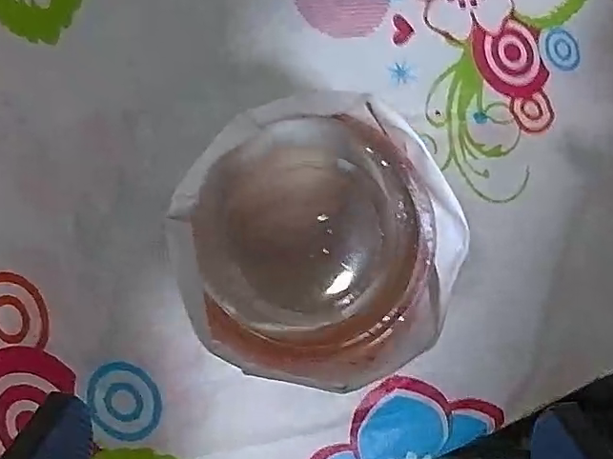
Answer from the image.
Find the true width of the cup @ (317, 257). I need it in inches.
I'd put it at 2.4 inches.
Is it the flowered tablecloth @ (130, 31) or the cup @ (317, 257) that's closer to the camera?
Should be the cup.
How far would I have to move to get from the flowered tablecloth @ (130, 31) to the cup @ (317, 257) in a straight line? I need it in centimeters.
They're about 11.4 centimeters apart.
